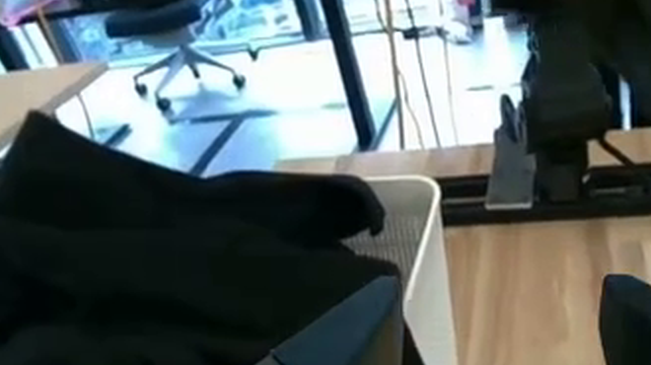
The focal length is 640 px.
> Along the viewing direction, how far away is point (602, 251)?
619 millimeters
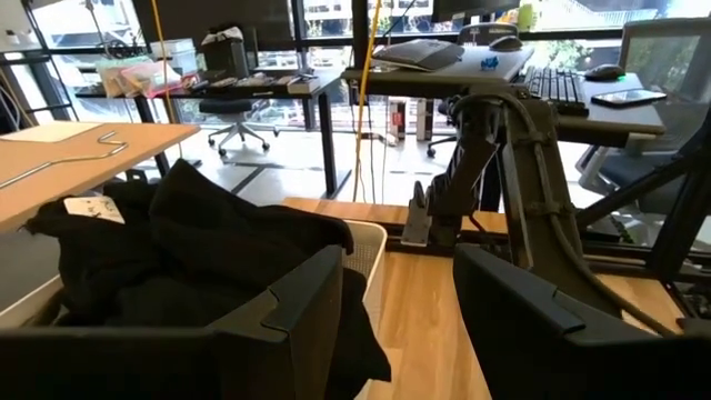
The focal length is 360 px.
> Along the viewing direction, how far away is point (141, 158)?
1168 millimeters
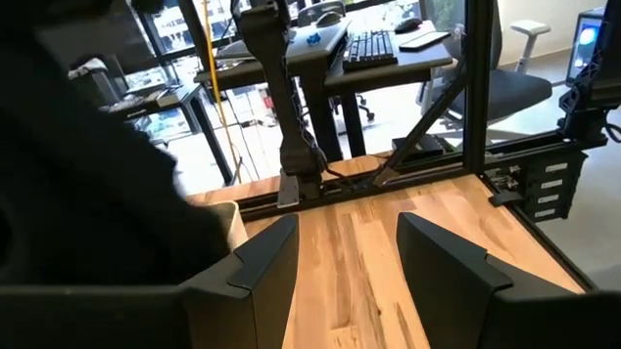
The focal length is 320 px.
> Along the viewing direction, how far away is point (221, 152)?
2489 millimeters
